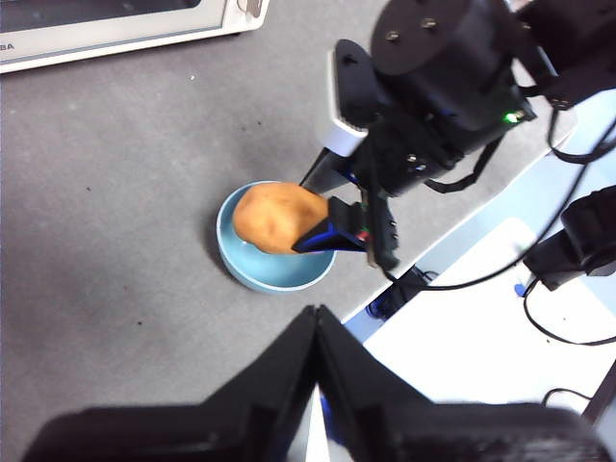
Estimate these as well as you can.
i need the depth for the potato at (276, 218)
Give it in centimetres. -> Somewhere near 37.9 cm.
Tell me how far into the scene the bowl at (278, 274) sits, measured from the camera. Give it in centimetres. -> The depth is 45.3 cm.
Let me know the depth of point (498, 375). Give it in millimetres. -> It's about 503 mm away.
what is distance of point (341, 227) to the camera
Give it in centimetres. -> Around 33.1 cm.
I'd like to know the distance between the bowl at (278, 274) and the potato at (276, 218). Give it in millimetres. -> Looks like 94 mm.
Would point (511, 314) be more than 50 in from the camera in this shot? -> no
